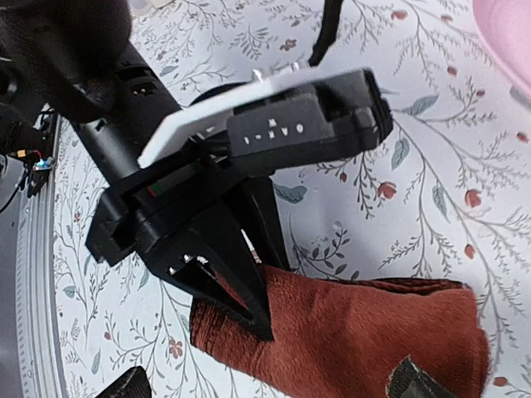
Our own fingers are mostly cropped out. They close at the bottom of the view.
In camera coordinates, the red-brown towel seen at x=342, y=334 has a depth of 12.8 cm.
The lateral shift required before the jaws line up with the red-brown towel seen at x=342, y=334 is 3.1 cm right.
